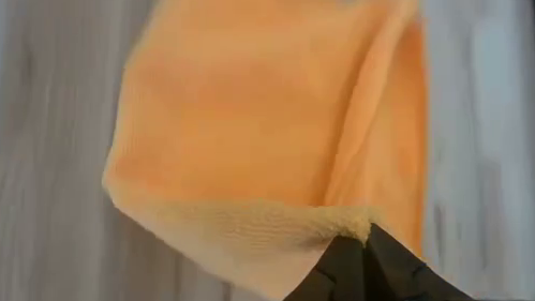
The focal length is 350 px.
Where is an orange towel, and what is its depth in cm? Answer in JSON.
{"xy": [267, 155], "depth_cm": 19.8}
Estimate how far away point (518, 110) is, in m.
0.316
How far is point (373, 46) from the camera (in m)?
0.228
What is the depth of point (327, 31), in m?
0.220
